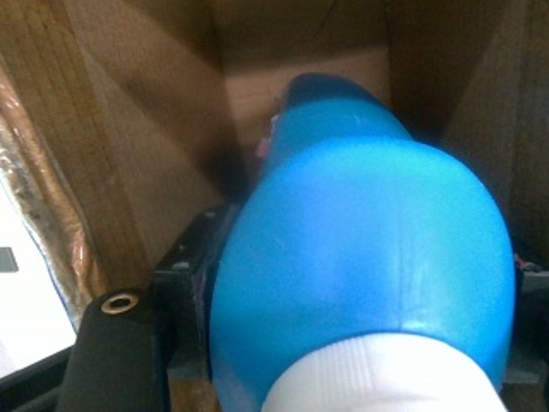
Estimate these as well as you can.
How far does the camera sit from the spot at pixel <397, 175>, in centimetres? About 6.3 cm.
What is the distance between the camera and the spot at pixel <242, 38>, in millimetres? About 202 mm.
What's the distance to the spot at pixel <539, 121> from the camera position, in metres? About 0.077 m.
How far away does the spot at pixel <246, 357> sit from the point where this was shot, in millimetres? About 64 mm.
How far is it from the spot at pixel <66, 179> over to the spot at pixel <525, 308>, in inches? About 3.6 in.
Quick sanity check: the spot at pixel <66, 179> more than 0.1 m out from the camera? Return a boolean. False
